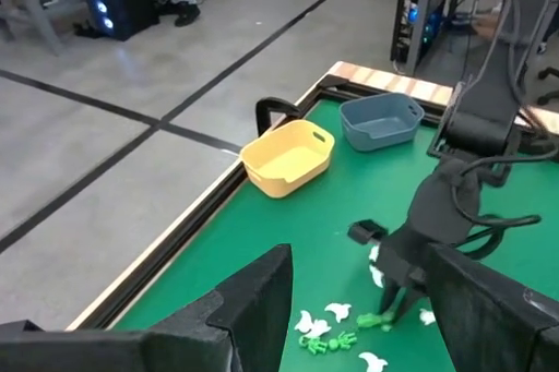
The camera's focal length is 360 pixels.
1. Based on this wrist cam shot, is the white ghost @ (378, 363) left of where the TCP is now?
nope
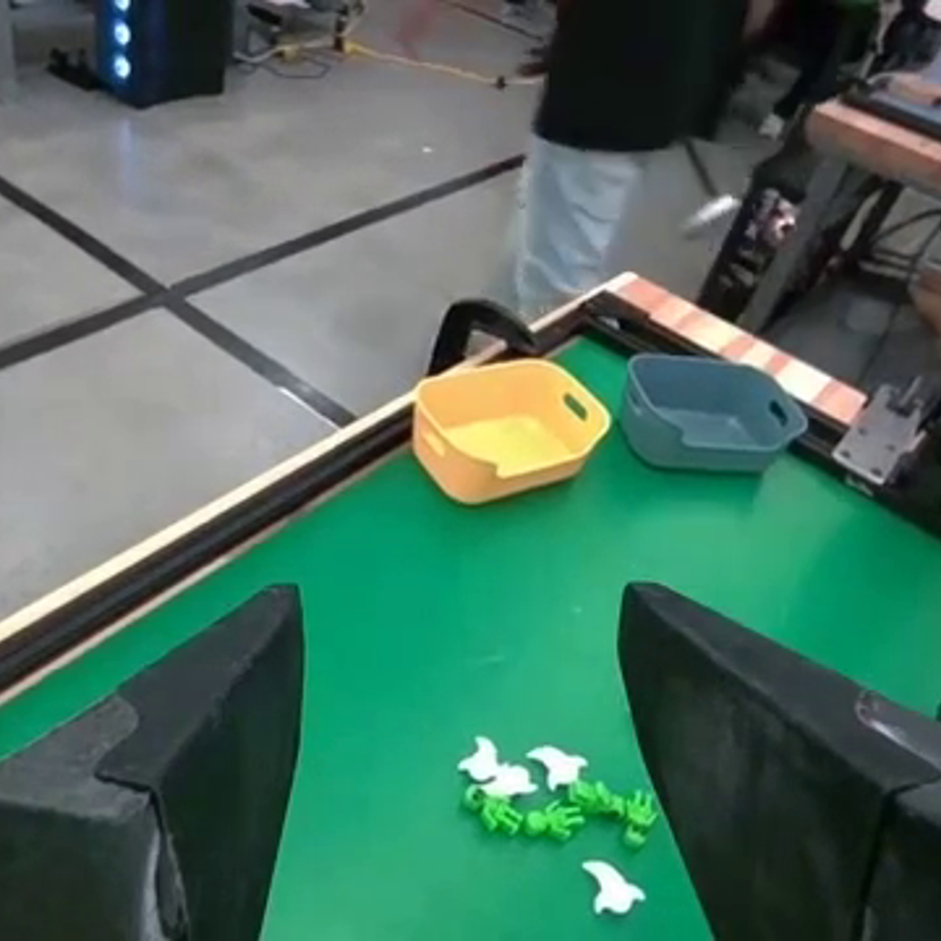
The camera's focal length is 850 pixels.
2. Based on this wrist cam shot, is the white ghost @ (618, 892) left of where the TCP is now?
nope
